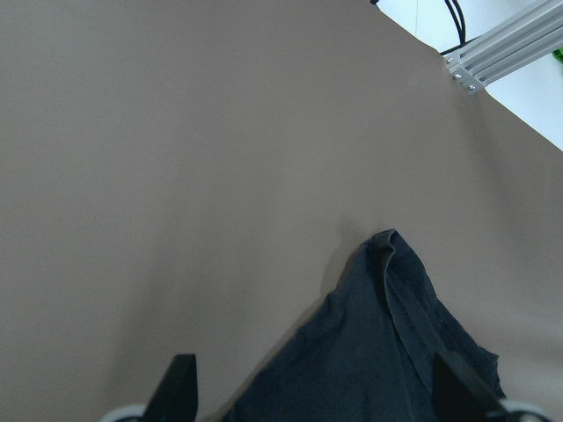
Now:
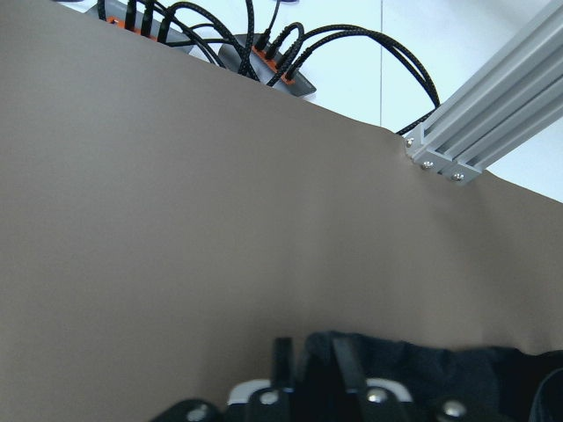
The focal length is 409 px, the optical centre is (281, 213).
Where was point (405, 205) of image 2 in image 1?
[443, 98]
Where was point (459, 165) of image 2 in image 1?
[475, 80]
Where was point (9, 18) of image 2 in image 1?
out of view
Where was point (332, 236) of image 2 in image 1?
[409, 108]
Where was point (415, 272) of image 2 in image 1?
[445, 136]
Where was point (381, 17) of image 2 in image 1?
out of view
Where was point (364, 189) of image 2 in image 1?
[424, 84]
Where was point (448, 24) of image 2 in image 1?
out of view
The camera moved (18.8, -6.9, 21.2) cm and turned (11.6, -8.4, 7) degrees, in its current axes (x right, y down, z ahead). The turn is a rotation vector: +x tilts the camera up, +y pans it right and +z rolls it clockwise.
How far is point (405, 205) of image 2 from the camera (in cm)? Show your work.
In image 1: (443, 98)
Lens distortion: small
Without the rotation = (443, 98) rotated by (-11.6, 8.4, -7) degrees = (497, 156)
Disparity in x = 497 - 405 = 92 px
Pixels from centre = 497 - 281 = 216 px
Depth = (focal length × move right - pixels from centre × move ahead) / disparity = (409 × 18.8 - 216 × 21.2) / 92 = (7689.2 - 4579.2) / 92 = 3110 / 92 = 33.8 cm
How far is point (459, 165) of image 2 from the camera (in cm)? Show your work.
In image 1: (475, 80)
Lens distortion: small
Without the rotation = (475, 80) rotated by (-11.6, 8.4, -7) degrees = (528, 133)
Disparity in x = 528 - 459 = 69 px
Pixels from centre = 528 - 281 = 247 px
Depth = (focal length × move right - pixels from centre × move ahead) / disparity = (409 × 18.8 - 247 × 21.2) / 69 = (7689.2 - 5236.4) / 69 = 2452.8 / 69 = 35.5 cm
